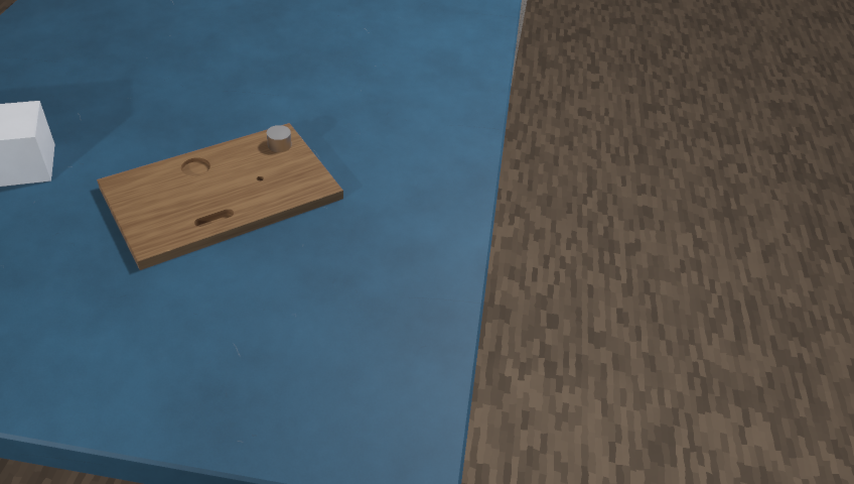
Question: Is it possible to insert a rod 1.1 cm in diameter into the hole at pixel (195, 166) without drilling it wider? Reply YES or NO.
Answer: YES

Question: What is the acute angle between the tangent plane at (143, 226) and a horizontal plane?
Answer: 0°

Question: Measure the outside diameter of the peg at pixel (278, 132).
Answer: 1.9 cm

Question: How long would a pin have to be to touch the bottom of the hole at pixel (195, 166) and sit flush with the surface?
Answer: 0.4 cm

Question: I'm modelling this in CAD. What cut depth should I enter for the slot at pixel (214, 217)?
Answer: 0.7 cm

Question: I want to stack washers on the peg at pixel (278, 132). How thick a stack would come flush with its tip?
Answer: 1.3 cm

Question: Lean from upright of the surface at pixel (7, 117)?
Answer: 90°

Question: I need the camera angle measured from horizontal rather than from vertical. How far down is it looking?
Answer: 45°

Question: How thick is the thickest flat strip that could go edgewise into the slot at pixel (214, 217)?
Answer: 0.9 cm

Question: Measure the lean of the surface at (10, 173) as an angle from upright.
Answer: 0°

